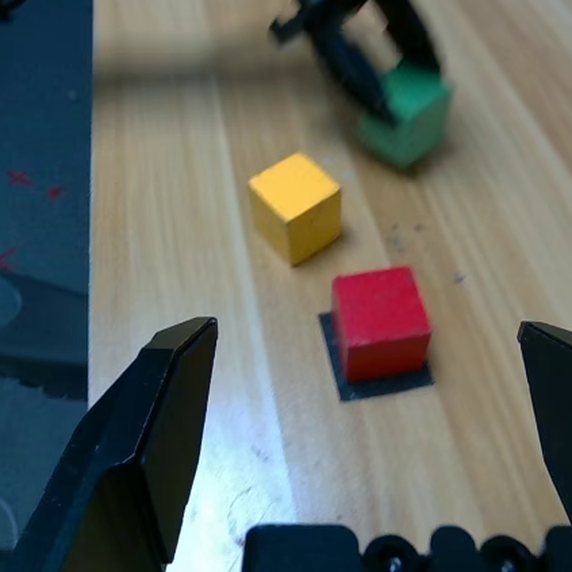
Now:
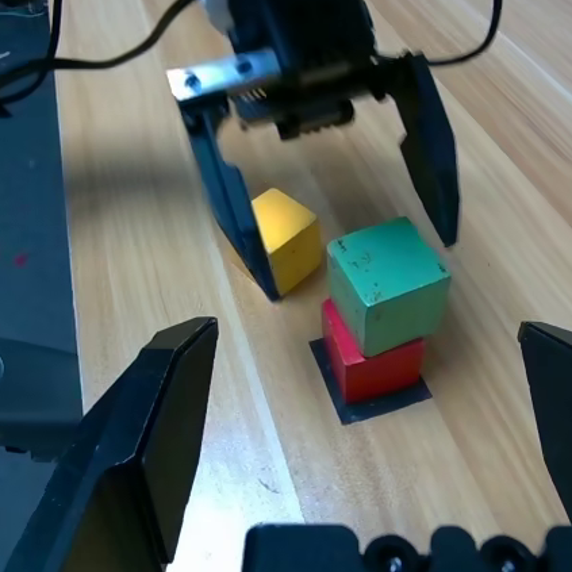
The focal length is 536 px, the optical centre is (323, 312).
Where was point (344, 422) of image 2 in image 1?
[342, 399]
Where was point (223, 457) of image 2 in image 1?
[220, 420]
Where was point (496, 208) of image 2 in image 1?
[527, 196]
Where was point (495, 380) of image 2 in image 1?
[500, 374]
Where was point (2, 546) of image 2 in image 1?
[14, 468]
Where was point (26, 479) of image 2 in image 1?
[41, 407]
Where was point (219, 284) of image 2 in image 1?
[235, 246]
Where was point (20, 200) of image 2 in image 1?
[56, 133]
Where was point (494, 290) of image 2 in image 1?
[512, 281]
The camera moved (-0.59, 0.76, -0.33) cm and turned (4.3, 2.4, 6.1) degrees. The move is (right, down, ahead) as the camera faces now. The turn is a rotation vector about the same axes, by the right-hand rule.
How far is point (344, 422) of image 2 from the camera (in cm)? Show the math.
Same point in image 1: (342, 399)
Lens distortion: small
Without the rotation = (342, 399) rotated by (-4.3, -2.4, -6.1) degrees = (331, 439)
Shift in y = 439 - 422 = 17 px
Pixels from centre = 439 - 312 = 127 px
Depth = (focal length * move down - pixels from centre * move ahead) / shift = (536 * 0.76 - 127 * (-0.33)) / 17 = (407.36 - (-41.91)) / 17 = 449.27 / 17 = 26.4 cm
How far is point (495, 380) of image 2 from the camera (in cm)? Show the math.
Same point in image 1: (500, 374)
Lens distortion: small
Without the rotation = (500, 374) rotated by (-4.3, -2.4, -6.1) degrees = (485, 396)
Shift in y = 396 - 380 = 16 px
Pixels from centre = 396 - 312 = 84 px
Depth = (focal length * move down - pixels from centre * move ahead) / shift = (536 * 0.76 - 84 * (-0.33)) / 16 = (407.36 - (-27.72)) / 16 = 435.08 / 16 = 27.2 cm
